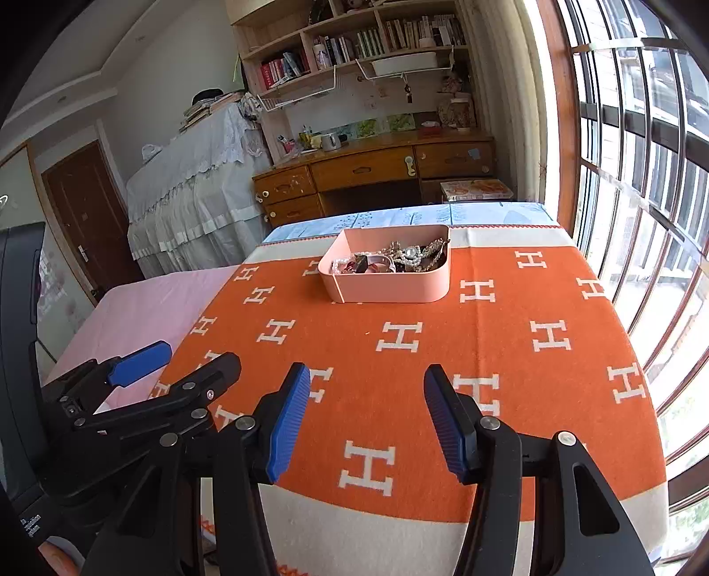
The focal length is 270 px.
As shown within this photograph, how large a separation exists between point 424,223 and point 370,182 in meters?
0.761

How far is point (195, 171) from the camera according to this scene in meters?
1.257

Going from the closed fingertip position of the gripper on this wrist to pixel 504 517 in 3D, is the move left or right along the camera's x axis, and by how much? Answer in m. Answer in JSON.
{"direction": "right", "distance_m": 0.030}

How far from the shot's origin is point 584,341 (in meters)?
0.228

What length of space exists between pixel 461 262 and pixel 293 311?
0.256m

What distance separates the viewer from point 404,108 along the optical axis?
1.296m

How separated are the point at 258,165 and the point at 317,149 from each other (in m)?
0.356

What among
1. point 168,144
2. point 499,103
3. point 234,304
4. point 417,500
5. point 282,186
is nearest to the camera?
point 417,500

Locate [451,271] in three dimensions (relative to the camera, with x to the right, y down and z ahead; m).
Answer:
(0.122, -0.046, 0.372)

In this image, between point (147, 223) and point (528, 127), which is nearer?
point (528, 127)

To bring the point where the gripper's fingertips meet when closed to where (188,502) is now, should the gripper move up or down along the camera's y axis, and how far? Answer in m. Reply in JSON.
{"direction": "down", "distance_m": 0.020}

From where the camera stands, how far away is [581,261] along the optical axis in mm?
319

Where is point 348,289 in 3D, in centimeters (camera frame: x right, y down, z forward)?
(-2.4, -2.0, 35.4)

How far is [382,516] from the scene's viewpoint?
165 mm

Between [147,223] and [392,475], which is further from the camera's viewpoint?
[147,223]

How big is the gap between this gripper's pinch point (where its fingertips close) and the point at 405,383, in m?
0.140

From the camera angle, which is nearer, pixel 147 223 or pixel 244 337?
pixel 244 337

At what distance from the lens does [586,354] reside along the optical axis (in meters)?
0.216

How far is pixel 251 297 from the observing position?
1.445 ft

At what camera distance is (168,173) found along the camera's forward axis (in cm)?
134.4

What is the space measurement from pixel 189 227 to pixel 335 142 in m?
1.027

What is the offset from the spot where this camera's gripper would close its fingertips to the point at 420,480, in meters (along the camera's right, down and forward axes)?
(0.042, 0.104, 0.053)

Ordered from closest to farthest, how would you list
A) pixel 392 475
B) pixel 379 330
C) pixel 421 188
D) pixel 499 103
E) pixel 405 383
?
pixel 392 475
pixel 405 383
pixel 379 330
pixel 499 103
pixel 421 188

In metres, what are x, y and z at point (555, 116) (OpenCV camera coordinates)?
(0.503, -0.498, 0.458)

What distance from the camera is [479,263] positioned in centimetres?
37.0

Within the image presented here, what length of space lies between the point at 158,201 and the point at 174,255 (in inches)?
17.14

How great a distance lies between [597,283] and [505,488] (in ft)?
1.235
